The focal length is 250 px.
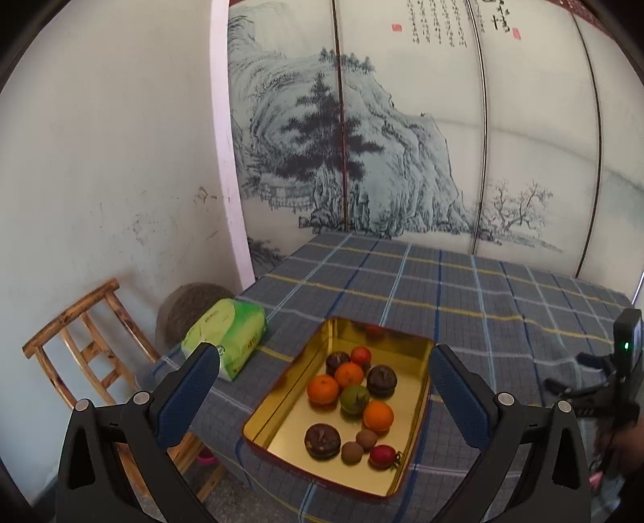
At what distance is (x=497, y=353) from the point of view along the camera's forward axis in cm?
33.7

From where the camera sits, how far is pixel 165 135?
0.699m

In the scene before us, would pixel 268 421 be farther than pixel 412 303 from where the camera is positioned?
No

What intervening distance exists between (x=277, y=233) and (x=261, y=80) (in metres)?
0.674

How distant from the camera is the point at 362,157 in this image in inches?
30.88

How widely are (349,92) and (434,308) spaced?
2.398 feet

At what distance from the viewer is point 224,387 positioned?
31.9cm

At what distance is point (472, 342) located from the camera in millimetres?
372

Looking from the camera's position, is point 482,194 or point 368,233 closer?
point 482,194

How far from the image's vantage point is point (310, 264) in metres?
0.664

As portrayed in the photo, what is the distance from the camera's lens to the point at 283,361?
37.0cm

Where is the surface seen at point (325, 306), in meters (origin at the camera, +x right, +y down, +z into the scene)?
(0.004, 0.068, 0.494)

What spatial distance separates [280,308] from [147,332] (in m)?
0.703

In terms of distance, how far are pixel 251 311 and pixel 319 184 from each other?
63.7 cm

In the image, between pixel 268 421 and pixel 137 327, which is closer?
pixel 268 421

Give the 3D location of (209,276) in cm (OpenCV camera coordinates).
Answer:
(-52.8, 1.8, 107.3)

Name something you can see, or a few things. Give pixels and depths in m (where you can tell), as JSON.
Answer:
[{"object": "plaid cloth", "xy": [463, 290], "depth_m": 0.519}, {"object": "painted landscape screen", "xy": [362, 141], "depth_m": 0.755}, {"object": "green fruit", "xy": [354, 398], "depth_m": 0.270}, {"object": "gold-lined tin tray", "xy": [278, 406], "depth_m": 0.294}, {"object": "wooden chair", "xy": [91, 348]}]

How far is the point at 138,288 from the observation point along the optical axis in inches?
29.20
